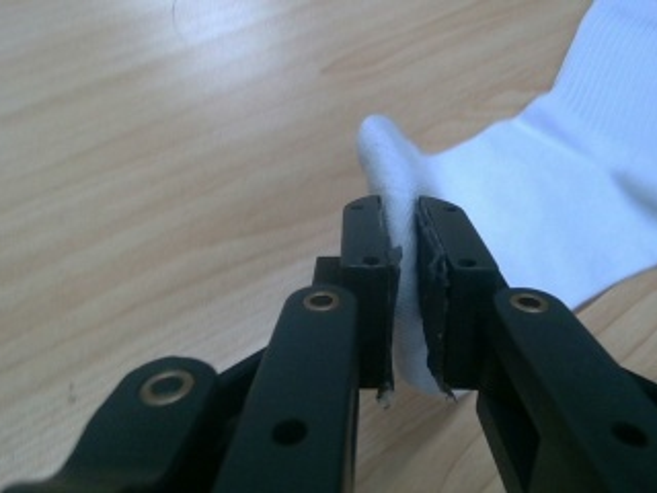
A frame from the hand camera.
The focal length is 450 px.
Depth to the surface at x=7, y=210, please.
~17.8 centimetres
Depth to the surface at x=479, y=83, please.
~20.3 centimetres
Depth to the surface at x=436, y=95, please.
~20.0 centimetres
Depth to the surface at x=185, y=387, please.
~6.2 centimetres
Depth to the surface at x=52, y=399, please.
~14.7 centimetres
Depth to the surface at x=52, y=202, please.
~17.9 centimetres
